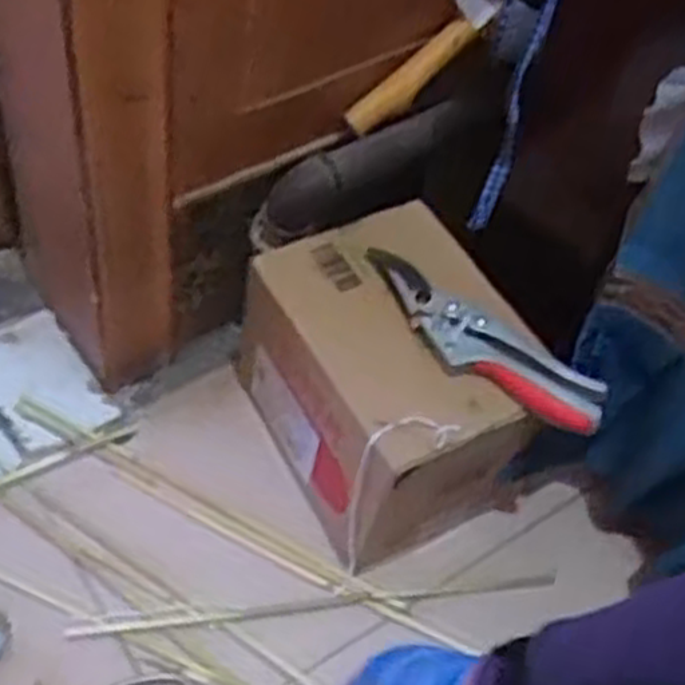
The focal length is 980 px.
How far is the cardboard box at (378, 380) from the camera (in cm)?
75.2
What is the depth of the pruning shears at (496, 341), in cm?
67.4
